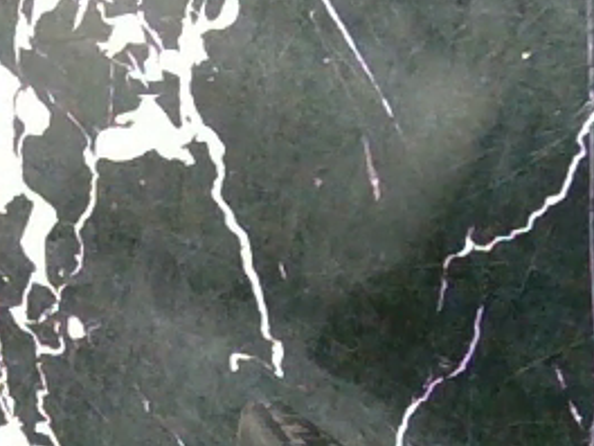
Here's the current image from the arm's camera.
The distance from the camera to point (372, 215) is 0.156 m.
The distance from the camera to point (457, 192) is 0.149 m.
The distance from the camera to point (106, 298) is 0.182 m.
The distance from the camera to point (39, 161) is 0.177 m.
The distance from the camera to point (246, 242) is 0.166 m.
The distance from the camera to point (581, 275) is 0.147 m.
